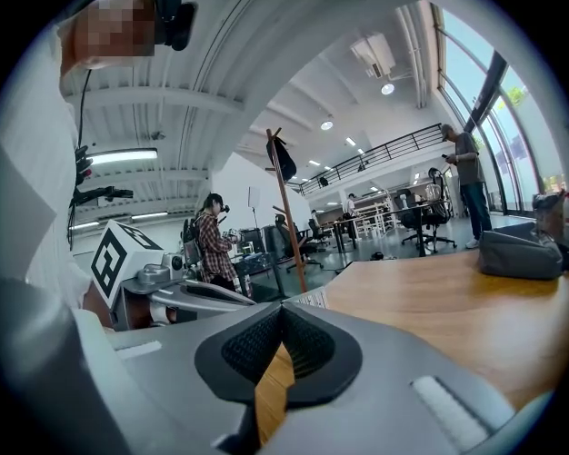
Pick the farther one: point (330, 133) or point (287, 243).
point (330, 133)
I'm wondering how far point (191, 214) is from point (291, 292). Give it in centimetres. Roughly is fine.
452 cm
How far into the scene is point (191, 214), counting from the camera (centimetres)? Roughly is fine.
430 cm
Find the depth of point (291, 292). Give it in centimetres. Roughly is fine.
157 cm
Given point (396, 314) and point (226, 108), return the one farther from the camera.
point (226, 108)
